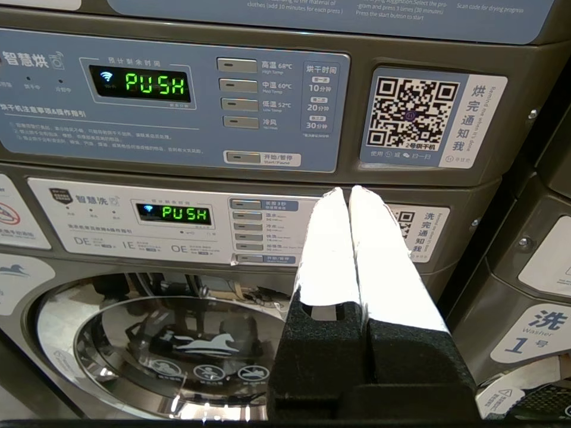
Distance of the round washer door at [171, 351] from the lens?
That's 640 mm.
